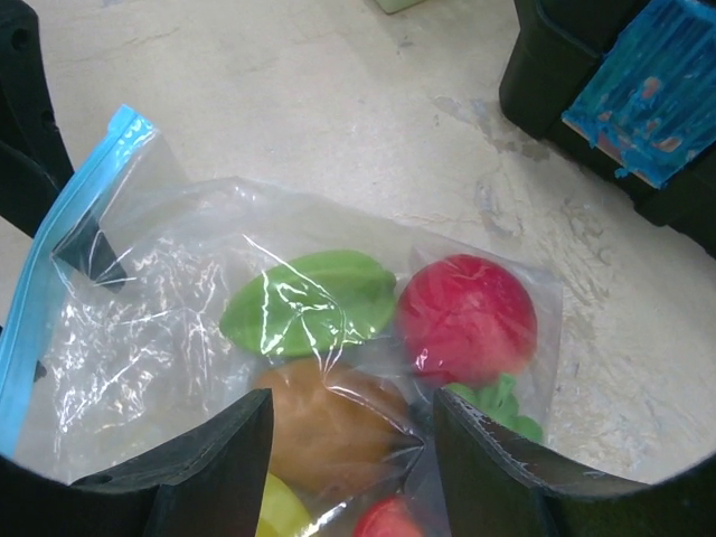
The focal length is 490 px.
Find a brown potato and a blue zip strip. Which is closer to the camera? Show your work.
Brown potato: pixel (339, 405), depth ≈ 22.9 cm
Blue zip strip: pixel (39, 291), depth ≈ 18.8 cm
Compare the depths: 18.8 < 22.9
Closer to the camera: blue zip strip
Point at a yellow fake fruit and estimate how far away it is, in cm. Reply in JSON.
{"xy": [283, 515], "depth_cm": 22.2}
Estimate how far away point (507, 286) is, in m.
0.24
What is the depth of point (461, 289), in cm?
24.1
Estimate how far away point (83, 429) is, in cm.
27.6
